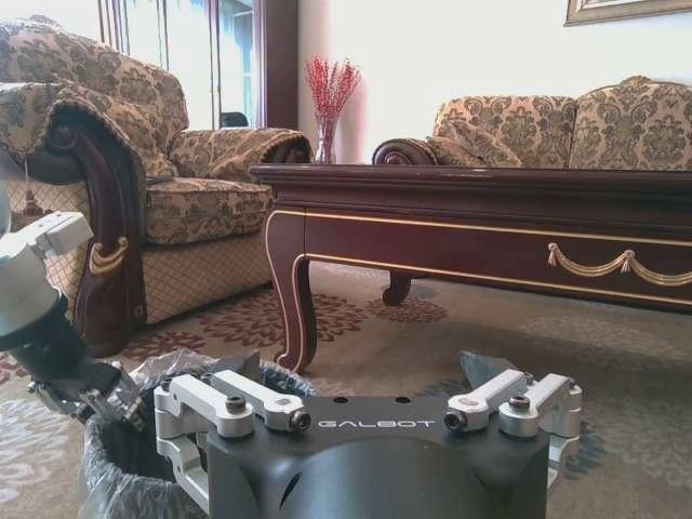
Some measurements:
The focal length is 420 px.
Less than 400 centimetres from the camera: is that where the spot at pixel 218,161 is? (yes/no)
Answer: Yes.
i need the depth for the spot at pixel 273,74
Answer: ~289 centimetres.
Give me the depth of the spot at pixel 346,175.
Answer: ~84 centimetres.
If I'm looking through this camera, how far away is the spot at pixel 243,167?
Answer: ~161 centimetres.
Which one's nearer, the spot at pixel 477,63 or the spot at pixel 572,182?
Answer: The spot at pixel 572,182.
How much is the distance from the spot at pixel 346,175 to the spot at pixel 477,63?
Answer: ~221 centimetres.
Estimate the camera's range to the spot at pixel 636,160.
Answer: ~203 centimetres.
